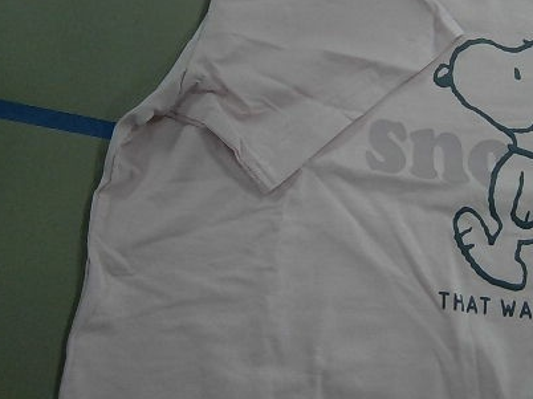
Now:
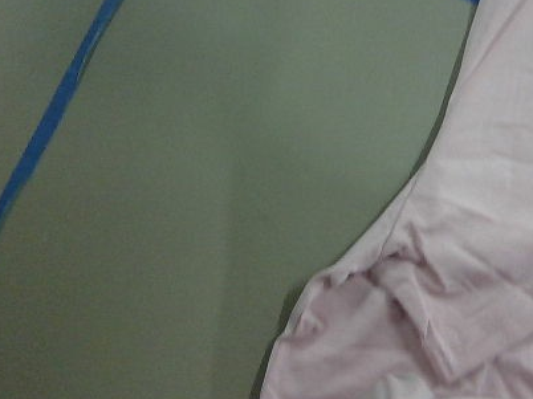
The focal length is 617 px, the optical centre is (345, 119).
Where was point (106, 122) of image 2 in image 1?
out of view
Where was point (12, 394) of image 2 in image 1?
out of view
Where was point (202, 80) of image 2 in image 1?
out of view
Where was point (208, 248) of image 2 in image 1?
out of view
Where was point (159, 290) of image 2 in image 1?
out of view
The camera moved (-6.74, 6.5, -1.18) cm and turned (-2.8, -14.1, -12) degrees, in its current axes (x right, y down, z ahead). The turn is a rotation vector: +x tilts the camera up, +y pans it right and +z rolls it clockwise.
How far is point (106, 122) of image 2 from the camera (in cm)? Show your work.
In image 1: out of view, so can't triangulate
Estimated depth ~ 34.5 cm
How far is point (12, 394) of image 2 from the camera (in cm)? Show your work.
In image 1: out of view, so can't triangulate
Estimated depth ~ 31.8 cm
